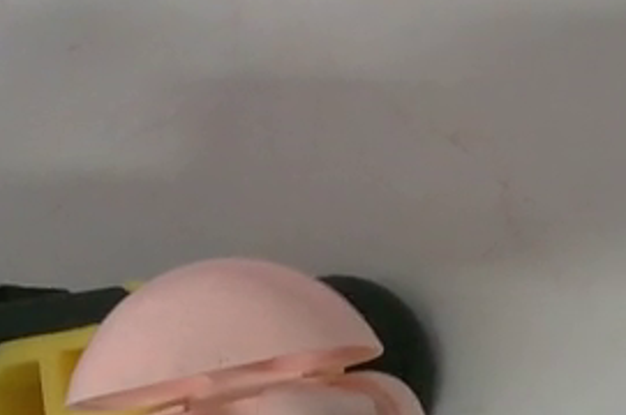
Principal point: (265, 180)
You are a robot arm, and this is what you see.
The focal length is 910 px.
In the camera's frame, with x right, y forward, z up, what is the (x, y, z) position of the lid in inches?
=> (-0.2, 4.7, -0.8)
